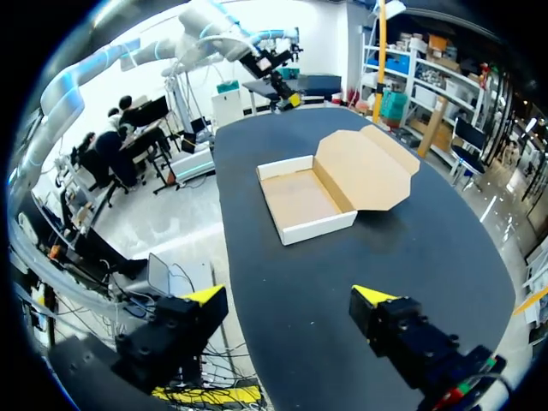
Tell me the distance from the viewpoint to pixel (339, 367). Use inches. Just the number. 7.3
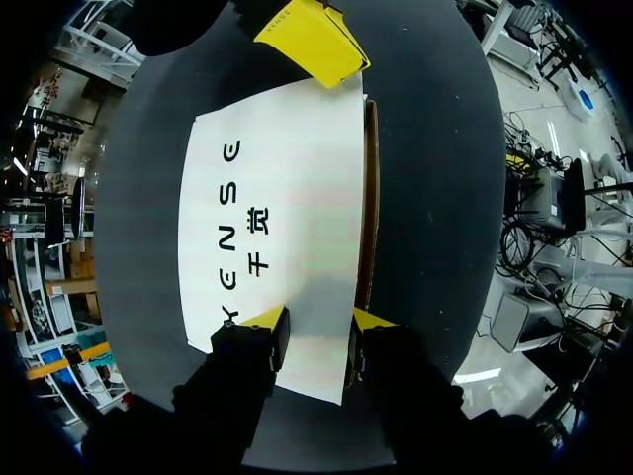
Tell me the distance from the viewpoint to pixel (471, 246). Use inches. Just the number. 5.0
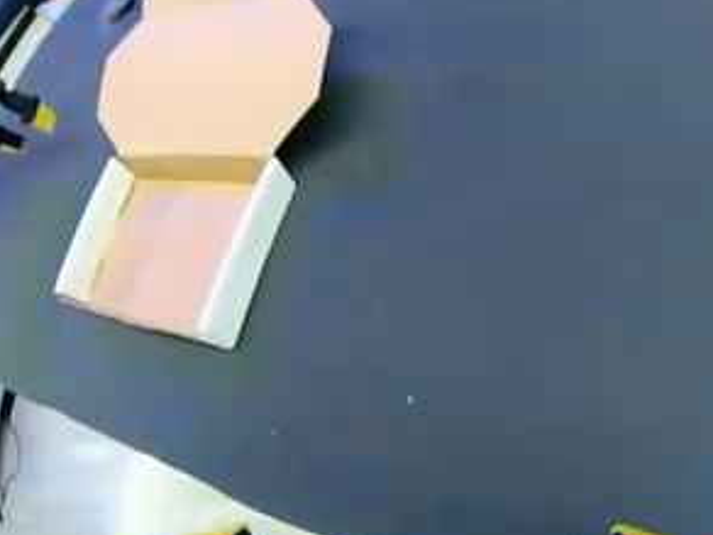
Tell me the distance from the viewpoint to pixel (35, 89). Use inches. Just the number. 27.4
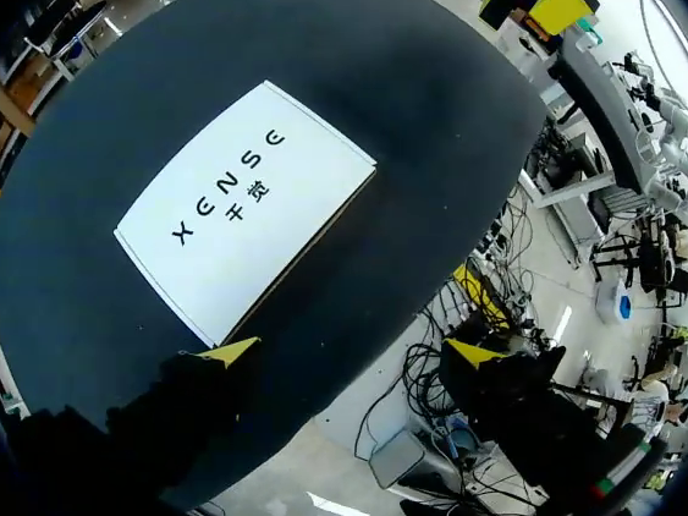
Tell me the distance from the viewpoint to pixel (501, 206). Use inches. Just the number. 10.8
